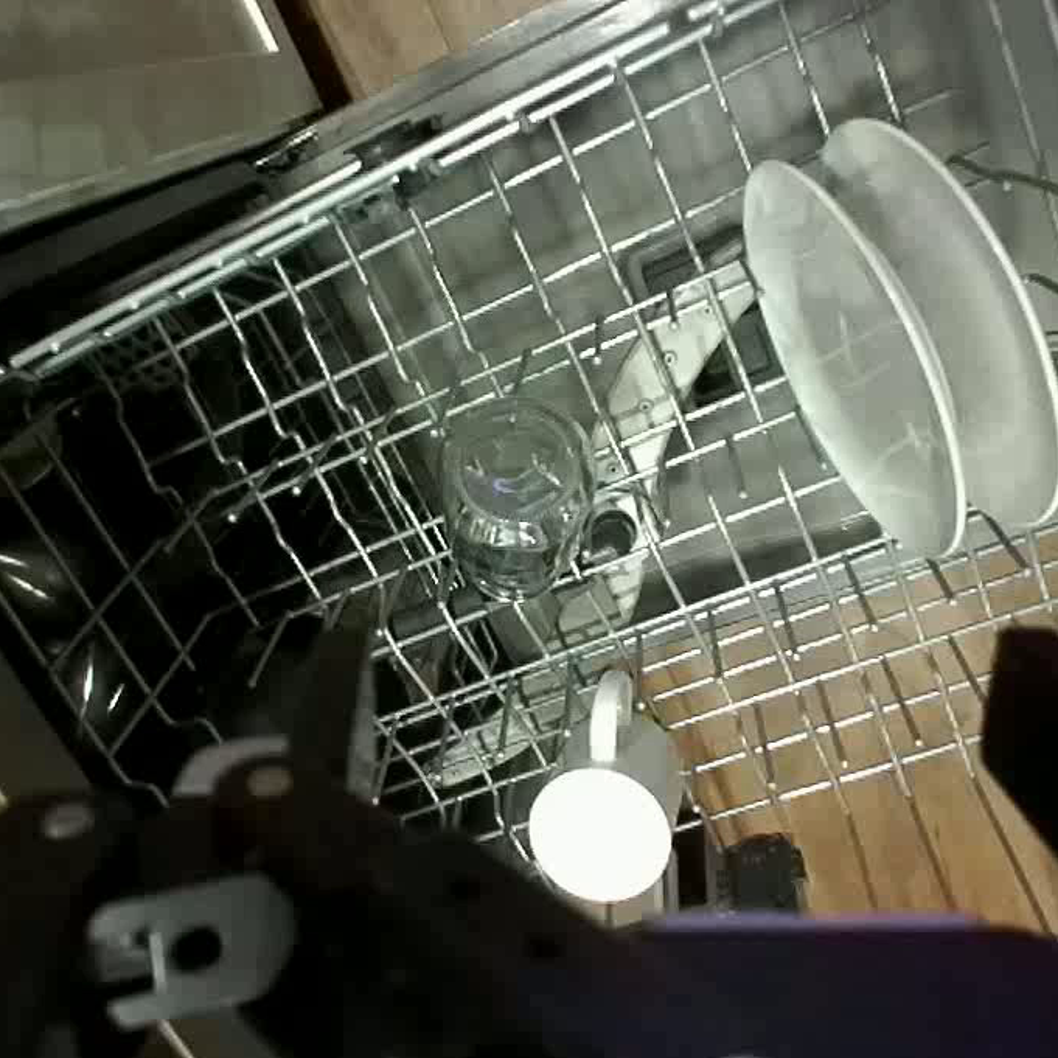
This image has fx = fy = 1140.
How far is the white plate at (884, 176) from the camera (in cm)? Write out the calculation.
Actual size: about 17.9 cm
Edge pixels: (869, 120), (1052, 513)
Apparent size = sqrt((1052 - 869)^2 + (513 - 120)^2) = 434 px
Distance from the camera = focal length * actual size / apparent size = 1140 * 17.9 / 434 = 47.0 cm
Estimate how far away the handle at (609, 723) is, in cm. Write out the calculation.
Actual size: about 5.5 cm
Edge pixels: (607, 764), (614, 669)
Apparent size = sqrt((614 - 607)^2 + (764 - 669)^2) = 95 px
Distance from the camera = focal length * actual size / apparent size = 1140 * 5.5 / 95 = 66.0 cm
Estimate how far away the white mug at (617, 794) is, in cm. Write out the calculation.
Actual size: about 6.9 cm
Edge pixels: (563, 764), (671, 824)
Apparent size = sqrt((671 - 563)^2 + (824 - 764)^2) = 124 px
Distance from the camera = focal length * actual size / apparent size = 1140 * 6.9 / 124 = 63.4 cm
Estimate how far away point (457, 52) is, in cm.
111.7
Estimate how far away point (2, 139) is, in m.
0.565
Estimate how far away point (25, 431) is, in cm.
62.8
